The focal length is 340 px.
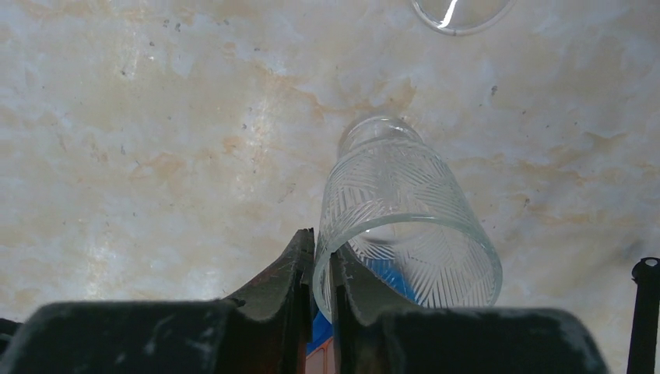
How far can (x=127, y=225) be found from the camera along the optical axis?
240mm

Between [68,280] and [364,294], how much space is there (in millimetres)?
279

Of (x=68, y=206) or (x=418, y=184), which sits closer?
(x=418, y=184)

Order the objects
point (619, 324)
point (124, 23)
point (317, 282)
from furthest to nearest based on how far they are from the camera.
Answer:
1. point (619, 324)
2. point (124, 23)
3. point (317, 282)

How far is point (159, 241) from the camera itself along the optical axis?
245 millimetres

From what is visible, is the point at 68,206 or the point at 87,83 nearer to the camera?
the point at 87,83

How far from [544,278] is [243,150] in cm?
24.6

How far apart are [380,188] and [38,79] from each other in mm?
221

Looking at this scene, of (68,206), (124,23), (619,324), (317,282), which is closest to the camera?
(317,282)

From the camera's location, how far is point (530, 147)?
222 millimetres

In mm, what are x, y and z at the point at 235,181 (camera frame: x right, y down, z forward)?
(-64, -5, 229)

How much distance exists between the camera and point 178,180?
0.747 feet

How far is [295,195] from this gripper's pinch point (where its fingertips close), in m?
0.087

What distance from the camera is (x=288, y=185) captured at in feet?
0.754

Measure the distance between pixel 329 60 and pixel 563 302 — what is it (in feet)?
0.862

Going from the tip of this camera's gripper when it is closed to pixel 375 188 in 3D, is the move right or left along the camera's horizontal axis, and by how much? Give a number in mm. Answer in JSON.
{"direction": "right", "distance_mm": 22}

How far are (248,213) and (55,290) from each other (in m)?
0.171

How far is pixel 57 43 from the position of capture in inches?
7.72

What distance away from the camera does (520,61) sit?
202mm

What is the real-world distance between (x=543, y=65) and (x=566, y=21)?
0.026m

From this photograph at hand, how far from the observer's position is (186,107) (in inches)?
8.27

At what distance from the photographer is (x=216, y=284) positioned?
0.259 meters

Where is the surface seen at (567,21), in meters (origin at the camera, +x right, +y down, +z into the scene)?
(0.139, -0.098, 0.194)

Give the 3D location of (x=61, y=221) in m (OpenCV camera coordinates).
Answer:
(-0.193, 0.023, 0.238)

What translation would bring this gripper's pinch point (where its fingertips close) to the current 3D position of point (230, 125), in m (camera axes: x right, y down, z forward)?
(-0.060, -0.061, 0.066)

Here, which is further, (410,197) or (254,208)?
(254,208)

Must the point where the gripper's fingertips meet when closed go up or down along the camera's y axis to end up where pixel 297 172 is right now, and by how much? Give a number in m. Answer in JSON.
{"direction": "up", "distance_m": 0.032}
